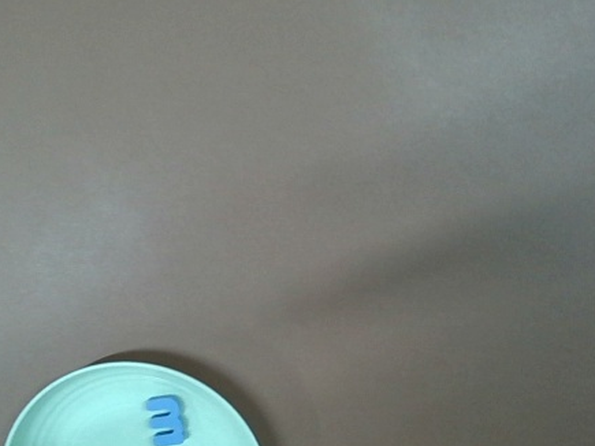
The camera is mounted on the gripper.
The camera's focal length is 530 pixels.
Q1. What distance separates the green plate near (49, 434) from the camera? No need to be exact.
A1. 40 centimetres

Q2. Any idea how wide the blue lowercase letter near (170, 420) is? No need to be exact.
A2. 3 centimetres

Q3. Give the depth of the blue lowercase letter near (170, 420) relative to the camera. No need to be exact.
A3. 39 centimetres

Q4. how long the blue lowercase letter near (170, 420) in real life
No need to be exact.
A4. 4 centimetres

